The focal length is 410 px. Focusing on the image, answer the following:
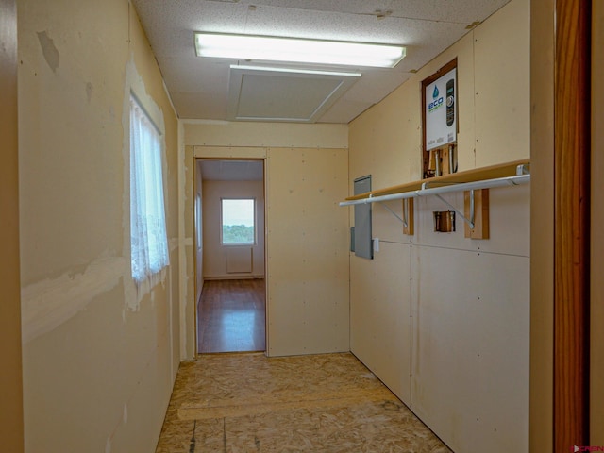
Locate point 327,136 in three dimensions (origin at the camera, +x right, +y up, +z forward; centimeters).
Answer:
(29, 100, 454)

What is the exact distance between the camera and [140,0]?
203 centimetres

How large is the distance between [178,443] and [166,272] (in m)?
1.18

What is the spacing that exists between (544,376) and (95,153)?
54.7 inches

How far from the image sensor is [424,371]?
9.45 feet

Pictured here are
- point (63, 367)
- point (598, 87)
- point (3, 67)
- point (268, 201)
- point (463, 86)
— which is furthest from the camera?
point (268, 201)

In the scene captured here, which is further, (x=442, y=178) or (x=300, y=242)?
(x=300, y=242)

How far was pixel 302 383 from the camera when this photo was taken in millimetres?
3656

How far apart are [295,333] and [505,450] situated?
8.63 feet

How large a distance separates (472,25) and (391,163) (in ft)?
4.34

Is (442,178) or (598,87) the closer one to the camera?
(598,87)

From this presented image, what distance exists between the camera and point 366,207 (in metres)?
3.94

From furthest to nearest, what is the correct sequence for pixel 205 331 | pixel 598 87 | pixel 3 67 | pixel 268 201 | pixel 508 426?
pixel 205 331 > pixel 268 201 > pixel 508 426 > pixel 3 67 > pixel 598 87

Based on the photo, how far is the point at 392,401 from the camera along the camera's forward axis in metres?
3.25

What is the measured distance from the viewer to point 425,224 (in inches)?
113

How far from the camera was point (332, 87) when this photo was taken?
325cm

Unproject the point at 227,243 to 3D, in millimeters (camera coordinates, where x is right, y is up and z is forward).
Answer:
(-1874, -418, 10305)

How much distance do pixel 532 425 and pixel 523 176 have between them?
137 cm

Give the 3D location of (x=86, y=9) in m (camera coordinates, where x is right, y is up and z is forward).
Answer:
(-0.68, 0.69, 1.29)

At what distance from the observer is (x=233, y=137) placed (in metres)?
4.38

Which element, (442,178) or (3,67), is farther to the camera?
(442,178)

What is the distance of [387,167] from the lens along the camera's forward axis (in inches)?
139

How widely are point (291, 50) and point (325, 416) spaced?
8.43ft
